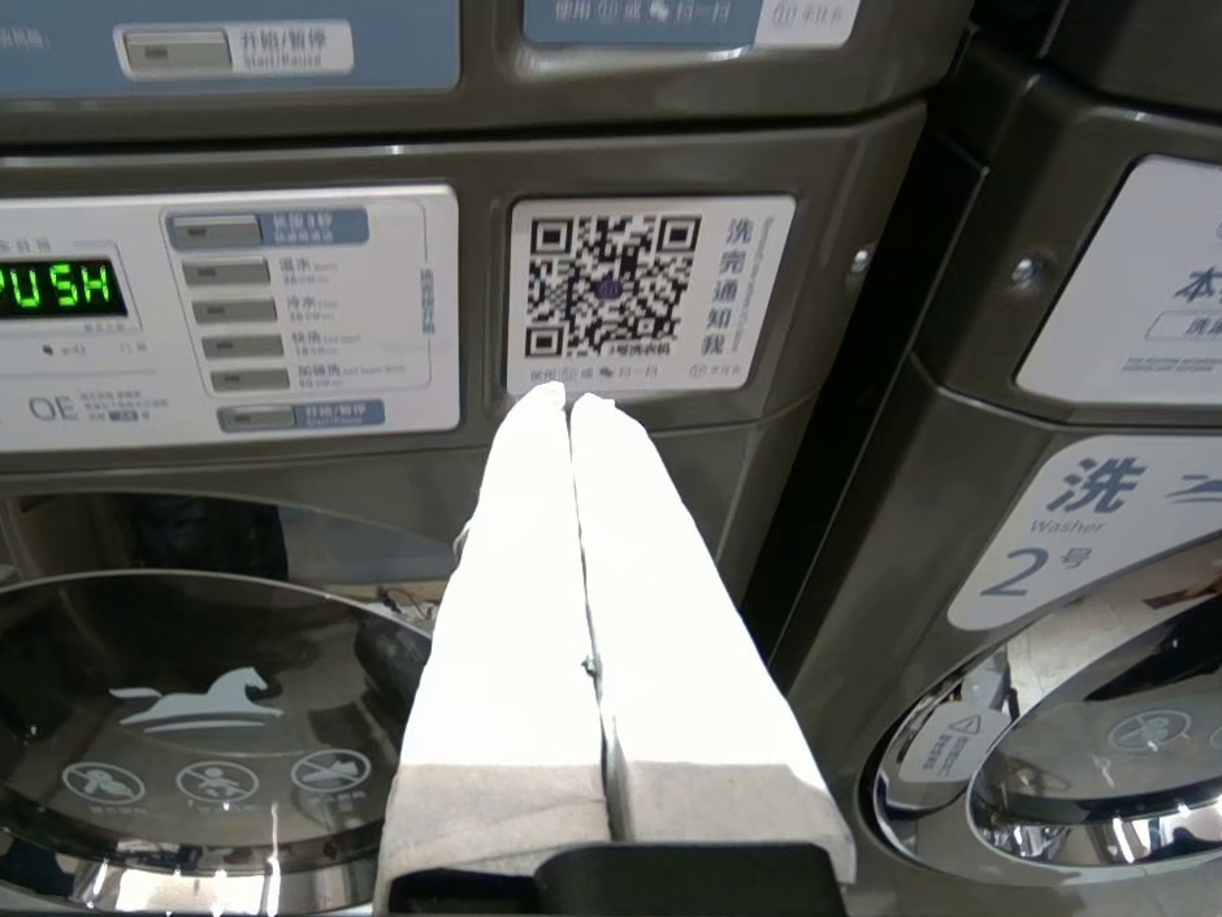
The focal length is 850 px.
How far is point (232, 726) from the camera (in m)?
0.53
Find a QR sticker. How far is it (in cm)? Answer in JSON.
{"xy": [614, 290], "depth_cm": 31.3}
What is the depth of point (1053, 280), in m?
0.33
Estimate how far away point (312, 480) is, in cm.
35.6
